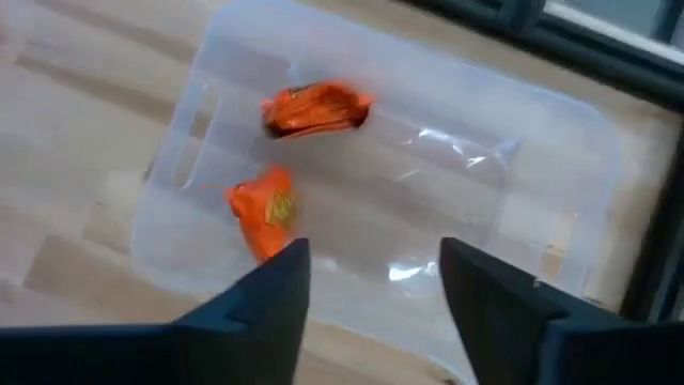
Prompt: Exercise: find the lateral displacement from the fingertips to the orange-wrapped candy at (x=319, y=107). Measure in cm. Positive means right.
Response: -3

Prompt: Find the distance between the orange-wrapped candy at (x=319, y=107) and the camera. Measure in cm.
Response: 21

Prompt: From the wrist camera, does the orange wrapper at (x=260, y=199) show up left or right of the gripper?
Response: left

Prompt: How far away from the viewer does the orange wrapper at (x=260, y=199) sit, in cm?
Response: 19

Prompt: Vertically, in the tool's frame, how far is it from the tool tip's line to the orange-wrapped candy at (x=319, y=107), in cm? Count down as positive.
Response: -3

